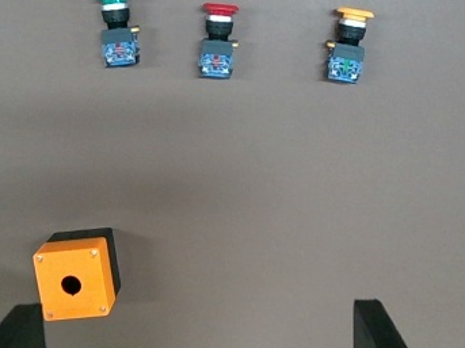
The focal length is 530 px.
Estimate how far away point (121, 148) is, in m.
0.598
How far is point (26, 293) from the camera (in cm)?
62.9
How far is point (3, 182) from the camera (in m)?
0.607
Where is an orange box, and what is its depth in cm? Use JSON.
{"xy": [75, 263], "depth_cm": 55.7}
